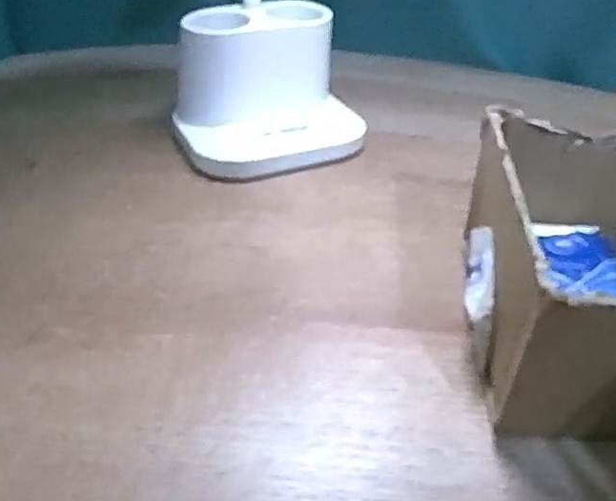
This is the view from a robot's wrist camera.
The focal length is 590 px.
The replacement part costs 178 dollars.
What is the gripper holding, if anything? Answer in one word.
Nothing

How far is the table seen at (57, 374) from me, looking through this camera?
206 mm.

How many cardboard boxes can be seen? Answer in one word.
One

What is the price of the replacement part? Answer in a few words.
178 dollars

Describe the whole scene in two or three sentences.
A wooden tabletop fills most of the view, with a white object with round openings in its top standing toward the back. On the right is an open brown cardboard box with something blue and white inside. The background behind the table is dark green.

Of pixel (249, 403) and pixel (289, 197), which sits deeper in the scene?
Pixel (289, 197).

